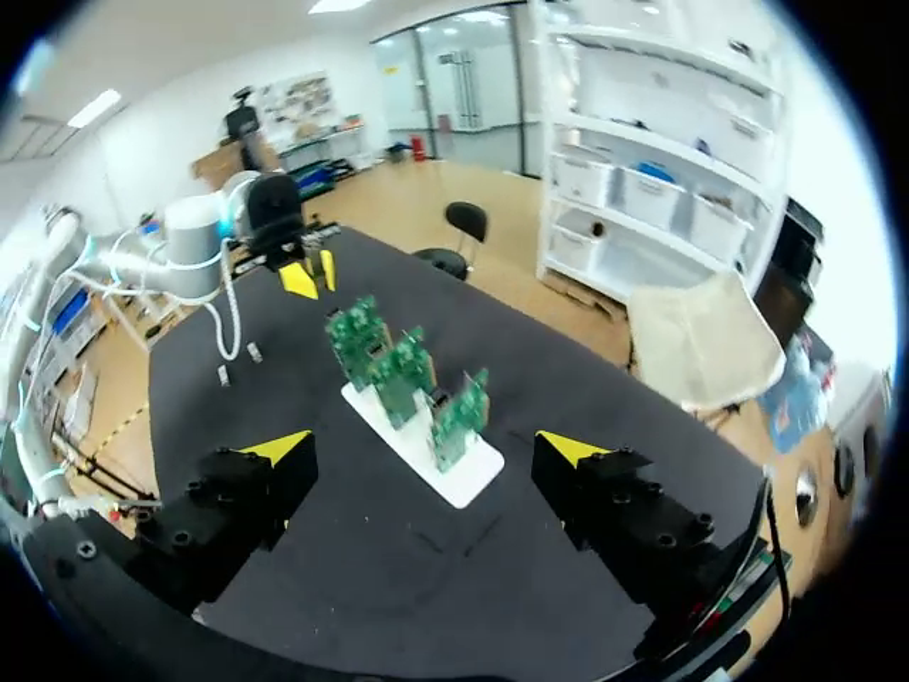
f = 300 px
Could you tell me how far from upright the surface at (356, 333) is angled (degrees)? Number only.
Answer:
1
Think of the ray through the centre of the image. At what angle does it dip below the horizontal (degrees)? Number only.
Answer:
48
